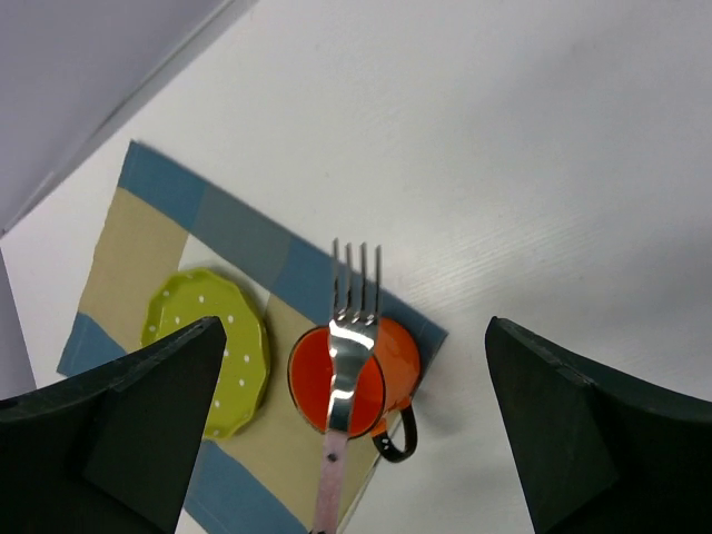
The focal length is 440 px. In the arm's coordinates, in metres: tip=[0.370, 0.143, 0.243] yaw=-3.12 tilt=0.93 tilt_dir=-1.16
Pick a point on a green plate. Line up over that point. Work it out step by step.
Green plate: pixel (196, 294)
Where the gripper would land: (491, 285)
Gap right in the picture ≈ -0.328 m
Gap up in the picture ≈ -0.016 m
Picture right, in the arm's axes = (cos(yaw), sin(yaw)) = (cos(-3.12), sin(-3.12)) = (-1.000, -0.022)
Picture up, in the arm's axes = (-sin(yaw), cos(yaw)) = (0.022, -1.000)
Move = gap right × picture right + gap up × picture up = -0.328 × (-1.000, -0.022) + (-0.016) × (0.022, -1.000) = (0.328, 0.023) m
Goal = tip + move = (0.370, 0.143) + (0.328, 0.023) = (0.698, 0.166) m
Length of the move = √(0.328² + 0.023²) = 0.329 m
Lined up already (within 0.02 m)? 0.329 ≥ 0.02, so no
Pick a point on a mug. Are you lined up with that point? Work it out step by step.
Mug: pixel (386, 383)
Where the gripper would land: (491, 285)
Gap right in the picture ≈ -0.058 m
Gap up in the picture ≈ -0.067 m
Picture right, in the arm's axes = (cos(yaw), sin(yaw)) = (cos(-3.12), sin(-3.12)) = (-1.000, -0.022)
Picture up, in the arm's axes = (-sin(yaw), cos(yaw)) = (0.022, -1.000)
Move = gap right × picture right + gap up × picture up = -0.058 × (-1.000, -0.022) + (-0.067) × (0.022, -1.000) = (0.057, 0.068) m
Goal = tip + move = (0.370, 0.143) + (0.057, 0.068) = (0.427, 0.211) m
Length of the move = √(0.057² + 0.068²) = 0.089 m
Lined up (within 0.02 m)? 0.089 ≥ 0.02, so no
